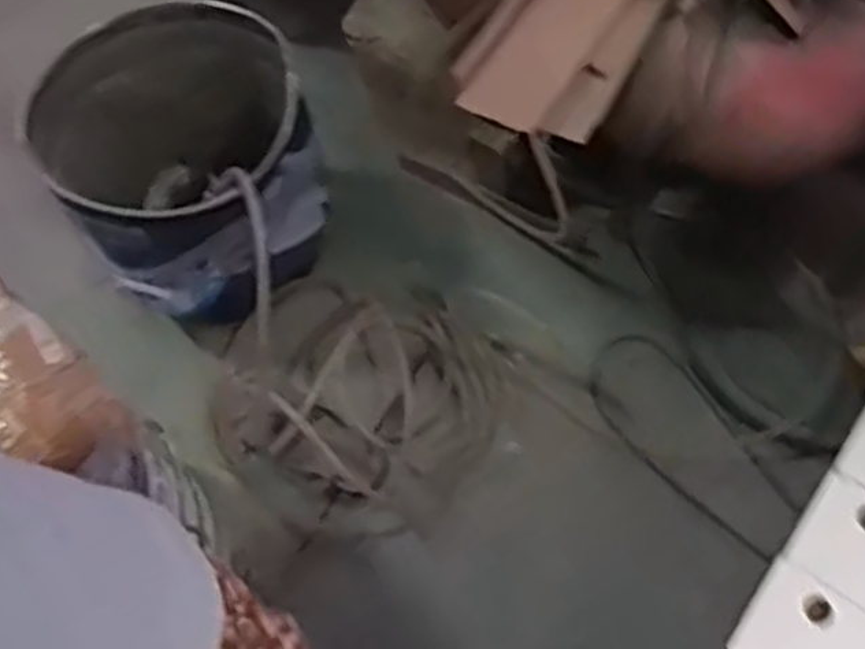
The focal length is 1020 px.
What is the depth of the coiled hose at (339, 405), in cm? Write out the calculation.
Edge pixels: (210, 402), (502, 402)
Real size ~ 38.5 cm
Size in the image = 502 - 210 = 292 px
Distance = focal length * real size / size in the image = 1020 * 38.5 / 292 = 134.5 cm
